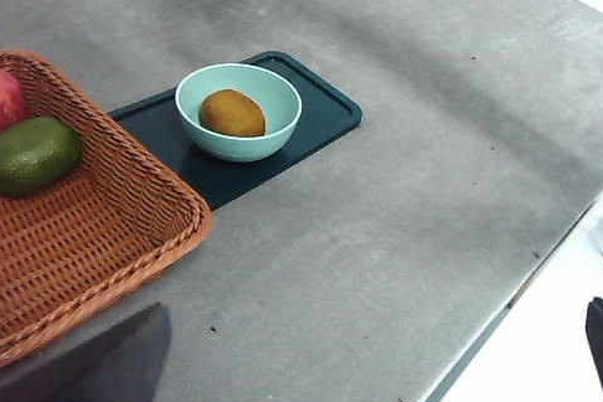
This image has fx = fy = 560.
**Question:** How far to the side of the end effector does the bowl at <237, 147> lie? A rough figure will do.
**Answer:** Just about 0.14m to the left.

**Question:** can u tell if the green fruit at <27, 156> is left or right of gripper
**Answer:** Looks like left.

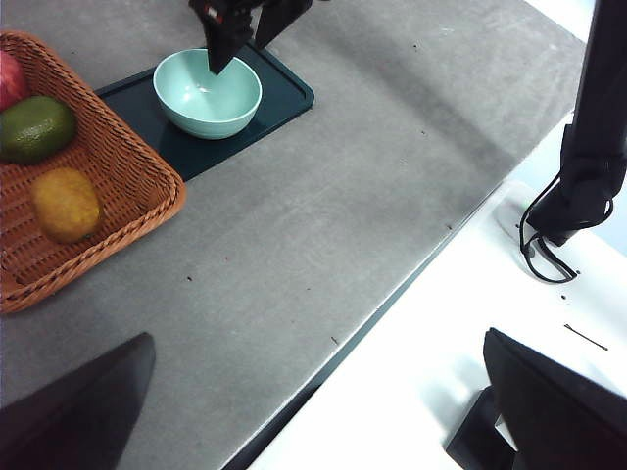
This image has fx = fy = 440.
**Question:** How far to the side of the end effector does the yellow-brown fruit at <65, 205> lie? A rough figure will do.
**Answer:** Just about 0.23m to the left.

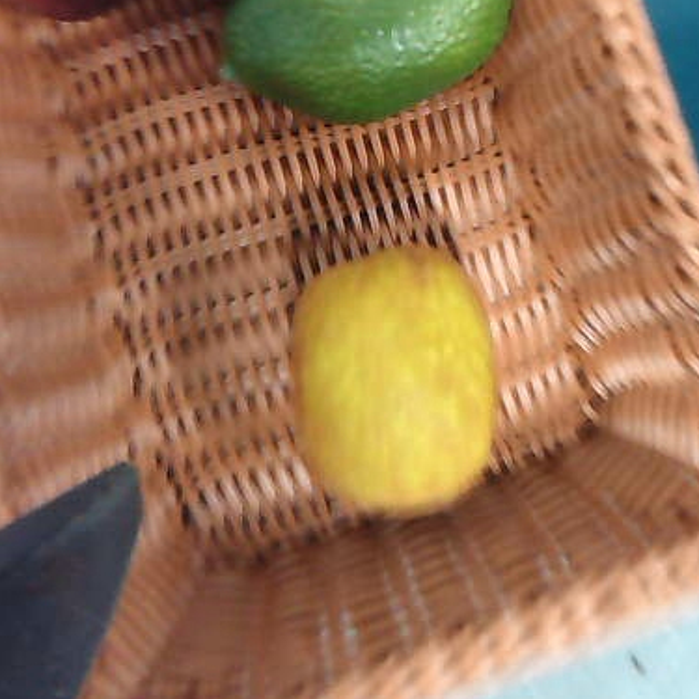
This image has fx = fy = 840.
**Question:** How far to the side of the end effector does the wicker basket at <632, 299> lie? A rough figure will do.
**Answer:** Just about 0.05m to the right.

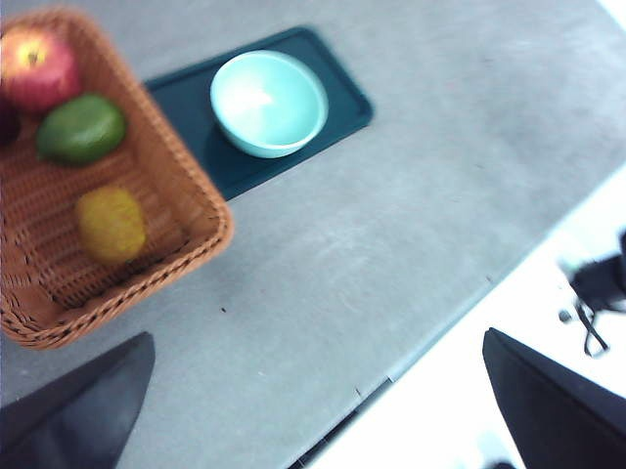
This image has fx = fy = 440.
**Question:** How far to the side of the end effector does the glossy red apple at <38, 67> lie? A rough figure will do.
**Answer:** Just about 0.25m to the left.

